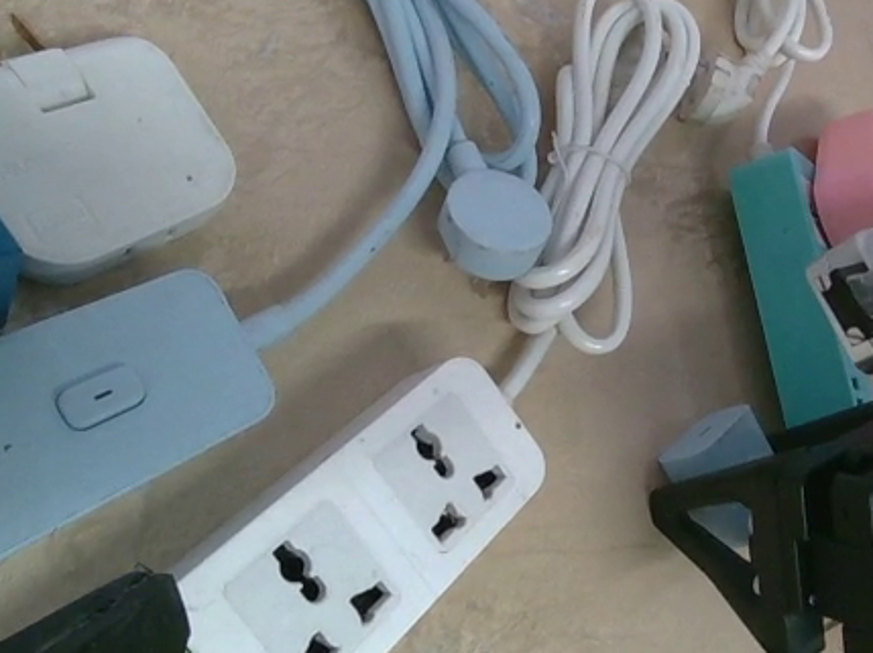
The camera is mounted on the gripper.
Suppose you list the objects from nearest to farthest relative to the camera. Is the teal power strip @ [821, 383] listed earlier than the white adapter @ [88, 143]?
no

If grasping right here misses the teal power strip, was the gripper too far to the left or right in the camera view?
left

Making a two-panel strip of the white adapter and the teal power strip arranged as they are in the photo, which panel goes on the left, the white adapter or the teal power strip?
the white adapter

If this image were projected onto a see-through screen, is the white adapter on the right or left for viewers on the projector's side?
left

Starting at the camera, which would the arm touch after the longer straight move, the teal power strip or the white adapter?
the teal power strip

